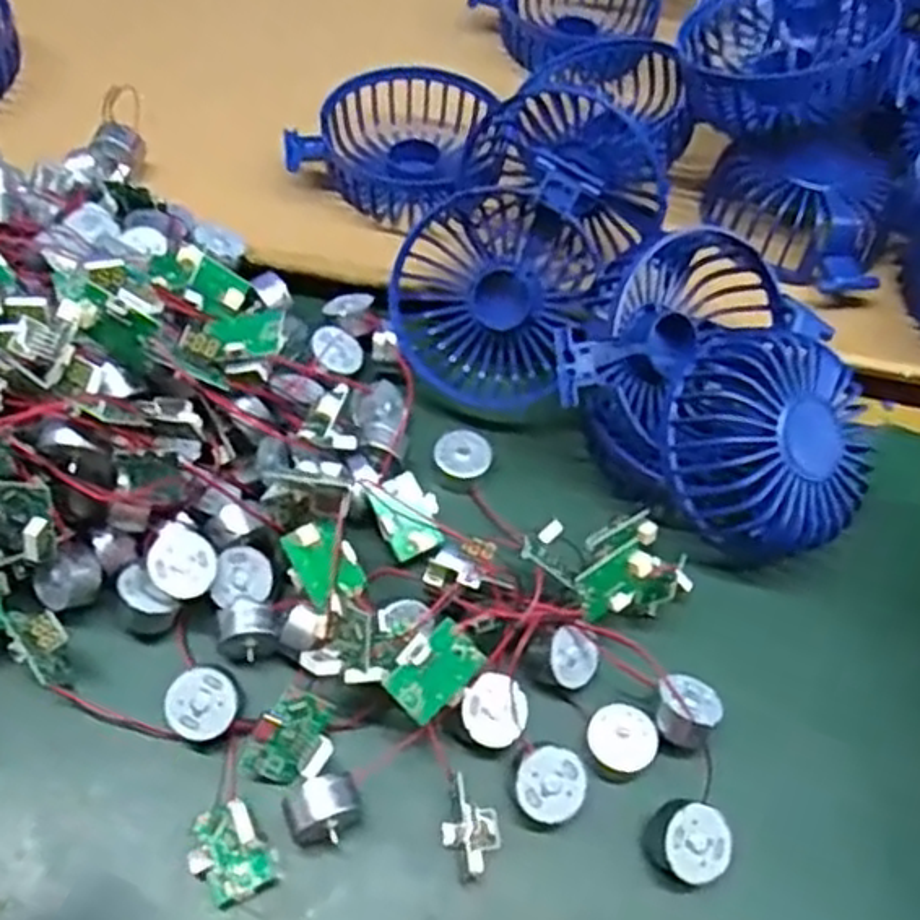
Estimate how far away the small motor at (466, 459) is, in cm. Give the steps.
Opposite edges: (462, 428), (462, 491)
Physical size ≈ 2.6 cm
Apparent size = 491 − 428 = 63 px
Focal length ≈ 940 px
Distance from the camera = focal length × physical size / apparent size = 940 × 2.6 / 63 = 38.8 cm
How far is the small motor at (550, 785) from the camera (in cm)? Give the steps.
Opposite edges: (550, 744), (550, 827)
Physical size ≈ 2.7 cm
Apparent size = 827 − 744 = 83 px
Distance from the camera = focal length × physical size / apparent size = 940 × 2.7 / 83 = 30.6 cm
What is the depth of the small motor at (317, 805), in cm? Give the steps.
Opposite edges: (282, 808), (361, 808)
Physical size ≈ 2.5 cm
Apparent size = 361 − 282 = 79 px
Distance from the camera = focal length × physical size / apparent size = 940 × 2.5 / 79 = 29.7 cm
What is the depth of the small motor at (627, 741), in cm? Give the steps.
Opposite edges: (621, 702), (621, 779)
Physical size ≈ 2.6 cm
Apparent size = 779 − 702 = 77 px
Distance from the camera = focal length × physical size / apparent size = 940 × 2.6 / 77 = 31.7 cm
